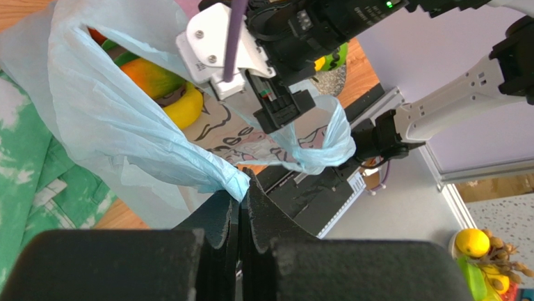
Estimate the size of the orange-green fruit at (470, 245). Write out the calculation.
True size: about 7.1 cm
Opposite edges: (467, 255), (478, 229)
Size in the image = sqrt((478 - 467)^2 + (255 - 229)^2) = 28 px
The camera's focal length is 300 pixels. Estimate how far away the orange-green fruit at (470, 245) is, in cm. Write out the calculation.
Distance = focal length * true size / size in the image = 300 * 7.1 / 28 = 76.1 cm
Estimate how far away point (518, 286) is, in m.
0.740
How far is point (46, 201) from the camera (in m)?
0.317
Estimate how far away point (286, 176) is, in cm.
54.9
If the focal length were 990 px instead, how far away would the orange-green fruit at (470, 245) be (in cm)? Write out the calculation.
Distance = focal length * true size / size in the image = 990 * 7.1 / 28 = 251.0 cm
